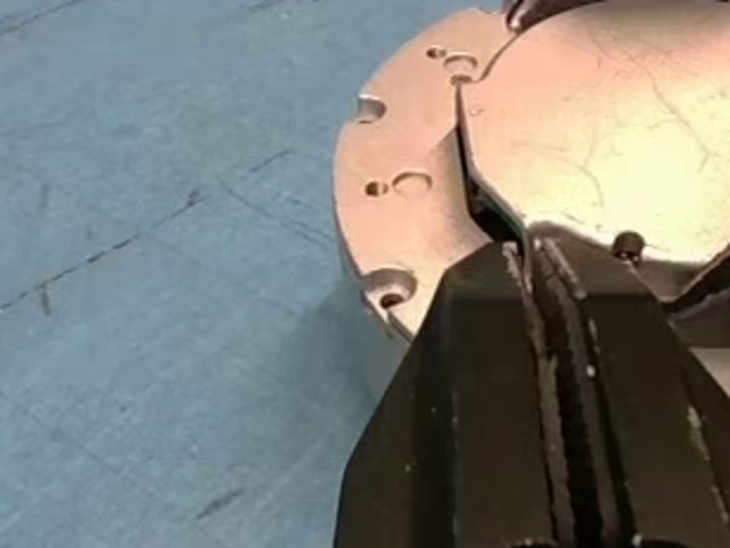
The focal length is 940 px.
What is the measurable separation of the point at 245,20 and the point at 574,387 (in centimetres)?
17.0

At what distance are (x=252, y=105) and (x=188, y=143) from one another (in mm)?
17

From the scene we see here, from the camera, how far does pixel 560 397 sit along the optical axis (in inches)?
2.98

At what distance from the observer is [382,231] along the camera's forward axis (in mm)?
119

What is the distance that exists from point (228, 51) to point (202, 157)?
0.129 ft

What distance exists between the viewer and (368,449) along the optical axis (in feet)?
0.232

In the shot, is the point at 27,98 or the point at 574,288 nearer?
the point at 574,288

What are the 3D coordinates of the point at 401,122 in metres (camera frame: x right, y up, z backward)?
(0.005, 0.022, -0.132)

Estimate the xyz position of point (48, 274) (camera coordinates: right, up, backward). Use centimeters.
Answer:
(-5.4, 0.0, -16.5)

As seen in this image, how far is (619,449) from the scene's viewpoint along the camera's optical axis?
0.217ft

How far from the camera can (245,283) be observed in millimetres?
160

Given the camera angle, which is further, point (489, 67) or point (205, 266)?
point (205, 266)

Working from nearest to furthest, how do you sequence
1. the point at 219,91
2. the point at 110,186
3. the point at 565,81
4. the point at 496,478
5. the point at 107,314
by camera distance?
the point at 496,478 < the point at 565,81 < the point at 107,314 < the point at 110,186 < the point at 219,91

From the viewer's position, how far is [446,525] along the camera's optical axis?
0.062 meters

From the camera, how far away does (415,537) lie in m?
0.062

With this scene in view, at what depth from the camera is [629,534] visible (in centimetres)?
6.1

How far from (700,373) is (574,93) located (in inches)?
2.32

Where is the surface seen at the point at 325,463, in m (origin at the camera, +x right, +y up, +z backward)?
(-0.005, -0.027, -0.134)

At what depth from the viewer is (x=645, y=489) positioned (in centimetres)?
6.3

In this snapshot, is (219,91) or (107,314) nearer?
(107,314)

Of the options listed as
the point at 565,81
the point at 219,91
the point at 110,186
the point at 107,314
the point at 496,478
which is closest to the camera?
the point at 496,478
